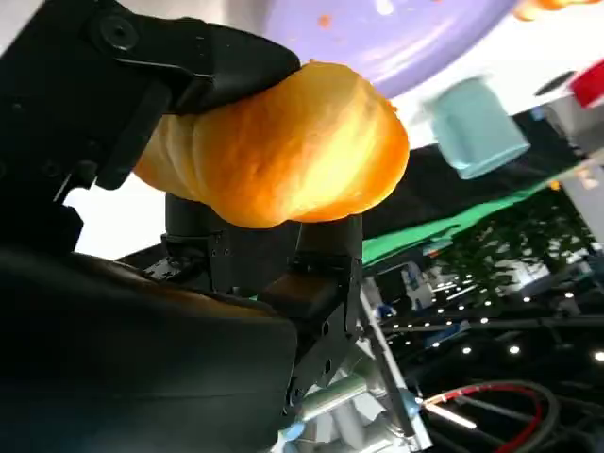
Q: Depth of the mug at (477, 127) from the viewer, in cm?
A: 40.4
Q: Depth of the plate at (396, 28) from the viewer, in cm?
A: 26.4
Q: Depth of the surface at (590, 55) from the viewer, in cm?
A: 49.5
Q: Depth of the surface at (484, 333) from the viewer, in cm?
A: 451.8
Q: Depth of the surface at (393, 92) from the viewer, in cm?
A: 31.5
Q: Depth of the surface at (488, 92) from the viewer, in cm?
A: 41.3
